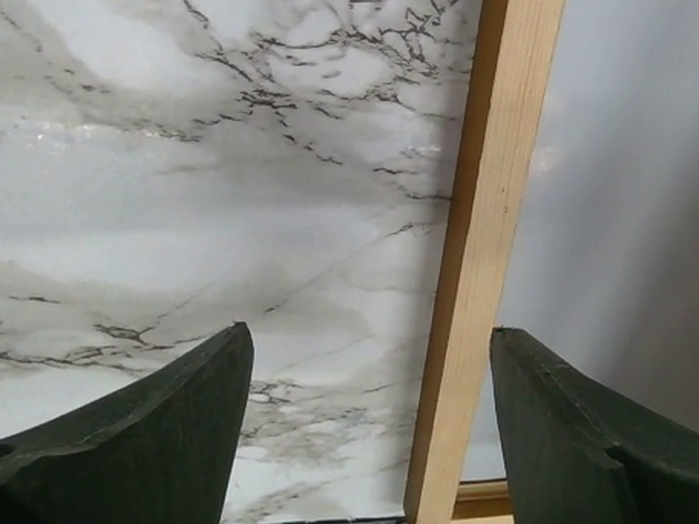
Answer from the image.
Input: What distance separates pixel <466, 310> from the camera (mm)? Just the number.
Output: 189
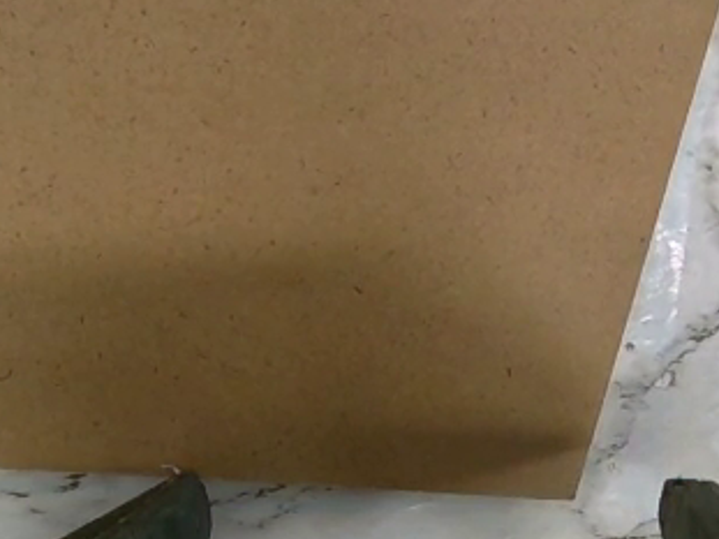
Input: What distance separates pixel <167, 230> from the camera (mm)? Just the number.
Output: 139
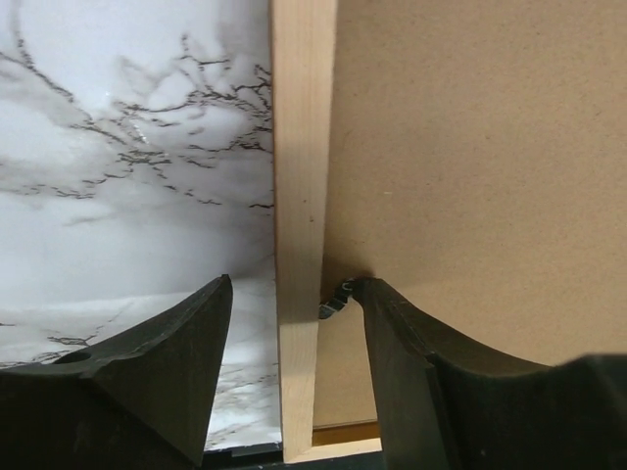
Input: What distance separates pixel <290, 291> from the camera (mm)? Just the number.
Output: 135
